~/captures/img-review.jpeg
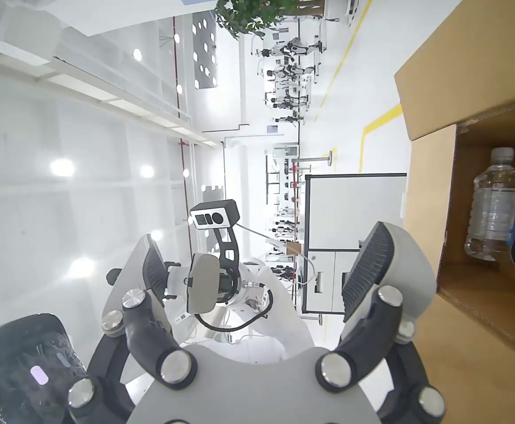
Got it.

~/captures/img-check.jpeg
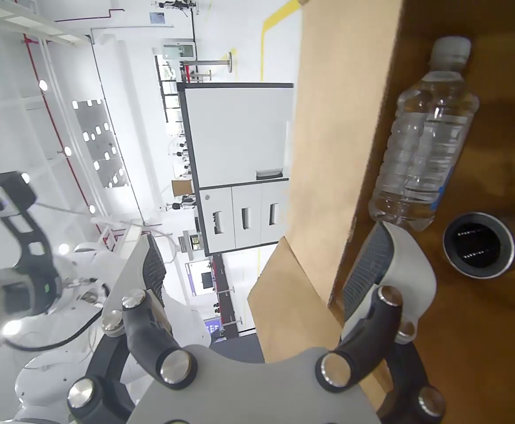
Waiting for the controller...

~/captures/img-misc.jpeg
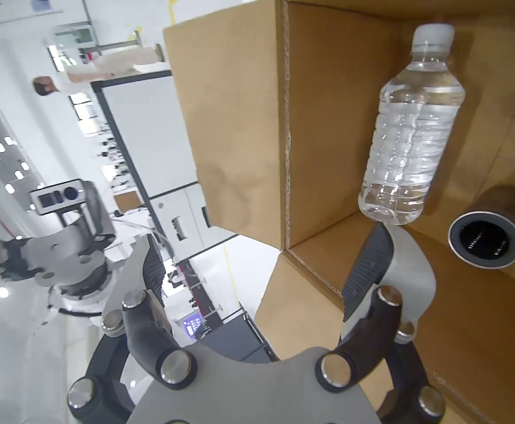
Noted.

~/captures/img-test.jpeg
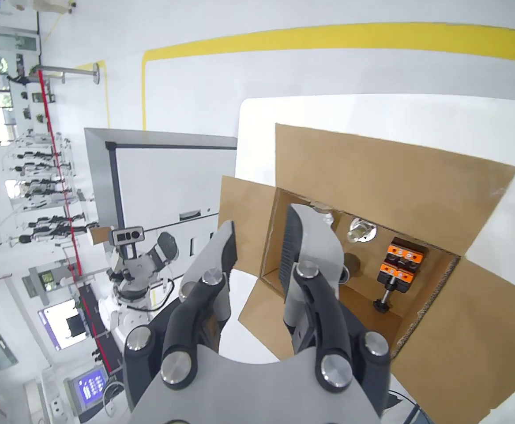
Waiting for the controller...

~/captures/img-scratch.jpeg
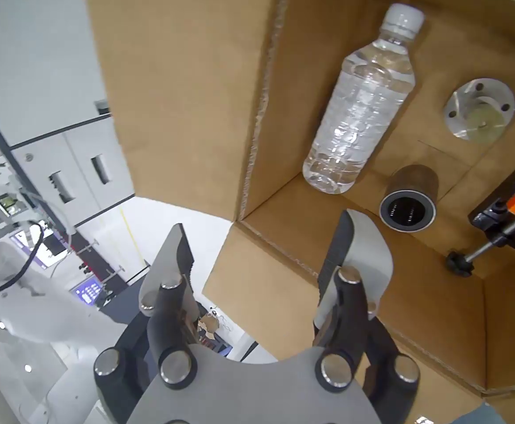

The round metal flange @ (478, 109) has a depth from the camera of 0.19 m.
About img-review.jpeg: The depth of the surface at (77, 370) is 0.40 m.
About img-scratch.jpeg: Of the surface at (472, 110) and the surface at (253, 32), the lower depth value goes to the surface at (253, 32).
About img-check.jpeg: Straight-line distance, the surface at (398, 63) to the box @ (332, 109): 0.11 m.
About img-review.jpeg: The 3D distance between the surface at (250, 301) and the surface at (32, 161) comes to 4.68 m.
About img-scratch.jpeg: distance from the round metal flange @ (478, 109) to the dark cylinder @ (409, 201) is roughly 0.11 m
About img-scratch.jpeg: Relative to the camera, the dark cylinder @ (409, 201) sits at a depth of 0.22 m.
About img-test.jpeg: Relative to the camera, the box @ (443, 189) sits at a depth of 0.24 m.
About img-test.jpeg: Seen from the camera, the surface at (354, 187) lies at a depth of 0.32 m.
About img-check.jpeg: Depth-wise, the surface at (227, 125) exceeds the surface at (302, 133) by 0.53 m.
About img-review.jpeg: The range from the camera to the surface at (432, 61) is 0.27 m.
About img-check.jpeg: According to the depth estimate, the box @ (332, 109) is 0.17 m from the camera.
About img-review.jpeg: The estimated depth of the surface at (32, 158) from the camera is 3.22 m.
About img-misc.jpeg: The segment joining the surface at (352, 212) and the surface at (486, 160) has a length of 0.15 m.
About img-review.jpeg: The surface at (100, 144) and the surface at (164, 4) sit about 2.90 m from each other.
